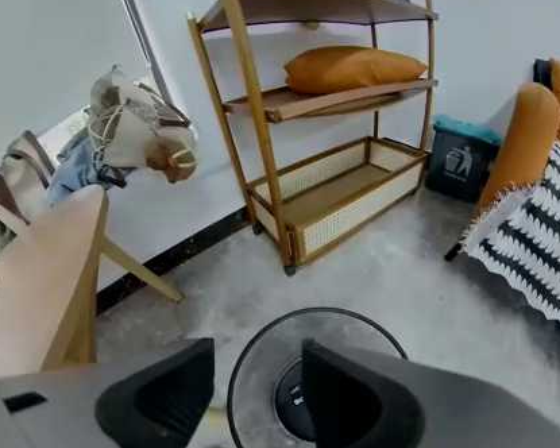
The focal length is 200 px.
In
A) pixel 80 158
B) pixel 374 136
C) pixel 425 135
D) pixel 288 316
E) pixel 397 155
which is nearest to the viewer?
pixel 288 316

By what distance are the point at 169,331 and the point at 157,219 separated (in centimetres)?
36.0

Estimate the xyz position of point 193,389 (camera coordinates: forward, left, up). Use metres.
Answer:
(0.065, 0.035, -0.070)

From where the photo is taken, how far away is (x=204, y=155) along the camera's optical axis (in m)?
0.57

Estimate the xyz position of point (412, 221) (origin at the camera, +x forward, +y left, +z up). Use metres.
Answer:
(0.707, -0.492, 0.015)

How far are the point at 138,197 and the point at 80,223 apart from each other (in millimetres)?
349

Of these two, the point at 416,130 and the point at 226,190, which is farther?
the point at 416,130

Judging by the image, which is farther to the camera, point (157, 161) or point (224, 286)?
point (224, 286)

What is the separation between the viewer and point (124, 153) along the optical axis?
14.33 inches

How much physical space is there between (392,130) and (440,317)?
34.43 inches

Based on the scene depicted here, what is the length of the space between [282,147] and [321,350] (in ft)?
2.43

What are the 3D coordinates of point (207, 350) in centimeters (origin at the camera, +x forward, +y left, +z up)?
(7.7, 3.2, -5.6)

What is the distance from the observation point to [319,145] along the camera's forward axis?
81.9 cm

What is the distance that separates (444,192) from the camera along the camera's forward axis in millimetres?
787

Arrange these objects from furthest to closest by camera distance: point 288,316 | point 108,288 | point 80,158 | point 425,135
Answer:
point 425,135 → point 108,288 → point 80,158 → point 288,316

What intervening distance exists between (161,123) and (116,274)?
534mm

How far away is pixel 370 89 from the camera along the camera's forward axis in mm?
404

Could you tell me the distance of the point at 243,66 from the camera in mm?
282

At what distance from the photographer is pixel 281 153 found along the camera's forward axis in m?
0.74

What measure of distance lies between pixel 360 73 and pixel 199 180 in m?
0.55

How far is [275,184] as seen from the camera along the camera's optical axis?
0.43 m

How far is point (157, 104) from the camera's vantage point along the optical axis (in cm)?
46.4

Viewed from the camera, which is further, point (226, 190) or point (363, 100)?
point (226, 190)
